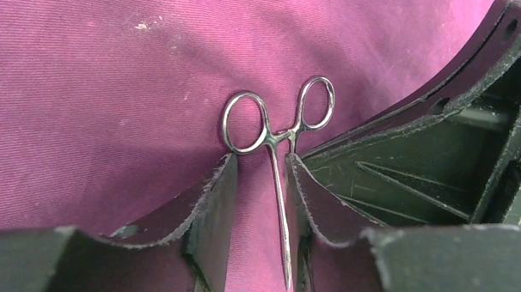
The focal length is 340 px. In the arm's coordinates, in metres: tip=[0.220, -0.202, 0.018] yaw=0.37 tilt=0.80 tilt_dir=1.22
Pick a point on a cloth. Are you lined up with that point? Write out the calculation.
Cloth: pixel (146, 9)
Spot straight below the gripper: (252, 155)
Offset right in the image ≈ -0.040 m
Offset up in the image ≈ 0.065 m
Image right, in the arm's axes = (cos(yaw), sin(yaw)) = (cos(0.37), sin(0.37)) = (0.932, 0.362)
Image up, in the arm's axes = (-sin(yaw), cos(yaw)) = (-0.362, 0.932)
Move = offset right * image right + offset up * image up = -0.040 * (0.932, 0.362) + 0.065 * (-0.362, 0.932) = (-0.061, 0.046) m
Target = tip + move = (0.220, -0.202) + (-0.061, 0.046) = (0.159, -0.156) m
Length of the move = sqrt((-0.061)^2 + 0.046^2) = 0.076 m
Lined up (within 0.02 m)? 0.076 >= 0.02, so no
